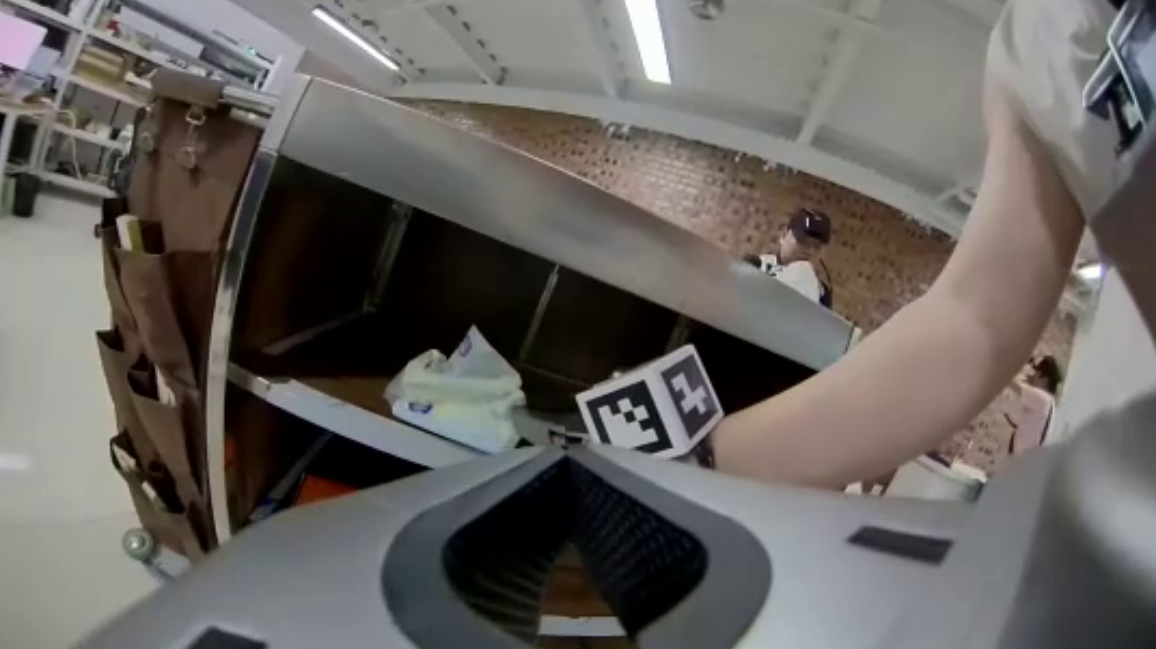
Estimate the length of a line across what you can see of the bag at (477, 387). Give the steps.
Real size ≈ 11.0 cm
Endpoints: (432, 431), (506, 361)
Apparent size = √((506 - 432)² + (431 - 361)²) = 102 px
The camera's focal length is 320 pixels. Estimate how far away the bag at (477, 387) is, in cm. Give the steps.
Distance = focal length · real size / apparent size = 320 · 11.0 / 102 = 34.5 cm
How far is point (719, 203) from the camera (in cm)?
219.0
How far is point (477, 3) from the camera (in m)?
2.108
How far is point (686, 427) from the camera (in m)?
0.194
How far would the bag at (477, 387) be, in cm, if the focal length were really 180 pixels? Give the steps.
Distance = focal length · real size / apparent size = 180 · 11.0 / 102 = 19.4 cm
